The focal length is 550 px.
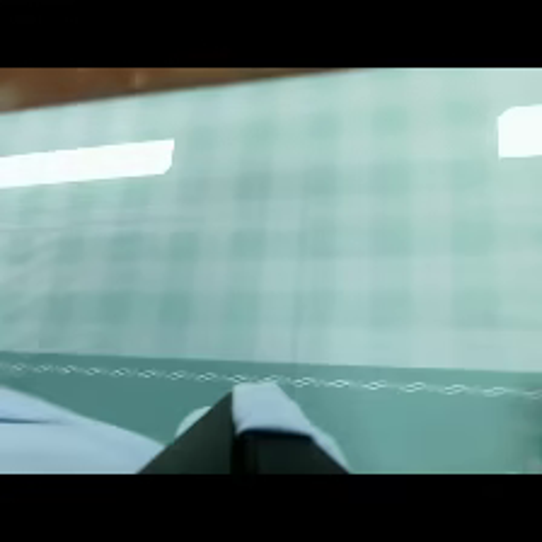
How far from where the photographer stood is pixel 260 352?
1.910 feet

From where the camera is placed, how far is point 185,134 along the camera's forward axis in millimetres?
705

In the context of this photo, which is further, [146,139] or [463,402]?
[146,139]

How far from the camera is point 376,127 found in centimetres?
63.1

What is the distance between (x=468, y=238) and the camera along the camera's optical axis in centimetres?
56.1

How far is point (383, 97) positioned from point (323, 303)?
0.834 ft

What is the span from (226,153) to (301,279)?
0.197 metres

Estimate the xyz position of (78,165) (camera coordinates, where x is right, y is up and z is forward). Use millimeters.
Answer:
(-208, 180, 736)

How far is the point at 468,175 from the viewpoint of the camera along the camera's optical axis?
0.582 metres

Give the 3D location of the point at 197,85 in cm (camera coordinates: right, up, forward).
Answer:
(-4.9, 27.9, 71.8)

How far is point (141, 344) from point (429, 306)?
310 mm

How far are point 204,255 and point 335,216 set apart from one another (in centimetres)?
15.5

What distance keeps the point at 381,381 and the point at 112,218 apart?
0.380 meters

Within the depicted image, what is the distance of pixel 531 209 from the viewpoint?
0.551 m

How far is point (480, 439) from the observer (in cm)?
48.8

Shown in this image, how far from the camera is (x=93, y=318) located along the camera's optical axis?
65.4cm

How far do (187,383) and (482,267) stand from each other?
32.2 centimetres

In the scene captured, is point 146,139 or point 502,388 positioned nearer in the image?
point 502,388

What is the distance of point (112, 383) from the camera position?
0.618m

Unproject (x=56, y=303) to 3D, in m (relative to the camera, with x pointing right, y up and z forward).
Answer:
(-0.217, -0.003, 0.674)
